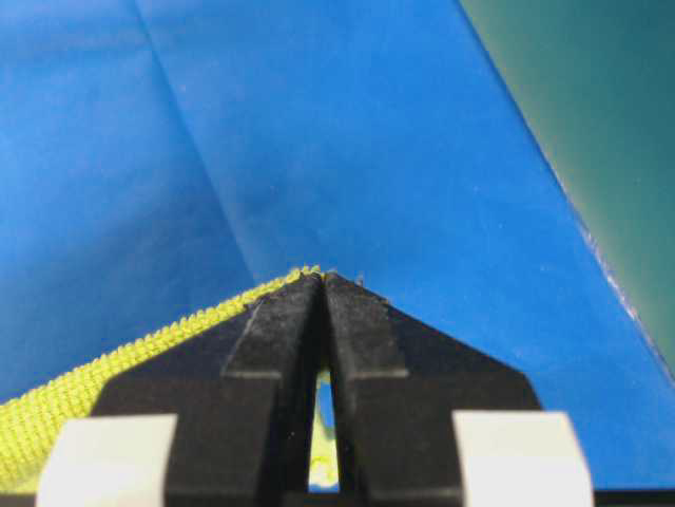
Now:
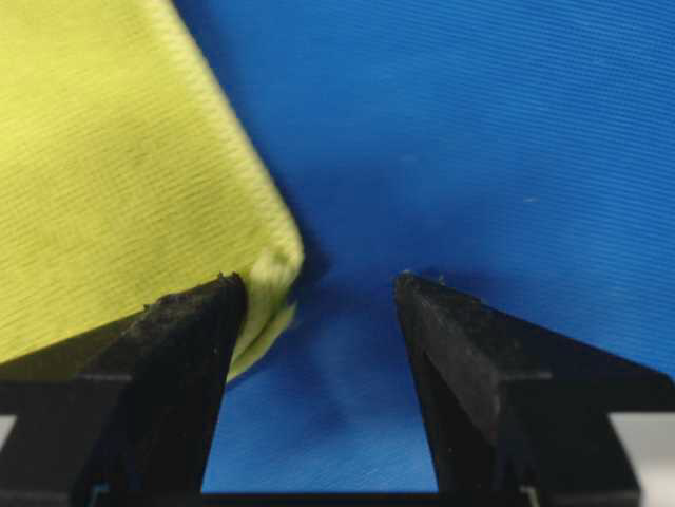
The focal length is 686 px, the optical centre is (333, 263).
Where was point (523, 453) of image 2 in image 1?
on the gripper
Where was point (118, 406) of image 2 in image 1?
on the gripper
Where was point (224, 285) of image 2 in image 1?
on the gripper
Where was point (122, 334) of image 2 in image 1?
on the gripper
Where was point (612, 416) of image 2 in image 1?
on the gripper
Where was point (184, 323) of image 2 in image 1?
on the gripper
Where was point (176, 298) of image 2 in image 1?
on the gripper
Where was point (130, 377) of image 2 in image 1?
on the gripper
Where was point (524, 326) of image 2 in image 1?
on the gripper
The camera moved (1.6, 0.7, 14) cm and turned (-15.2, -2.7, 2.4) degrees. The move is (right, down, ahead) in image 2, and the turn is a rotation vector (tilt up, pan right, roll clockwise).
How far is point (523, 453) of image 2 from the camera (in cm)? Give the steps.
Match in image 1: it moves with the camera, so can't triangulate
Depth ≈ 8.4 cm
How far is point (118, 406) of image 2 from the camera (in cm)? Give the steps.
Match in image 1: it moves with the camera, so can't triangulate
Depth ≈ 8.2 cm
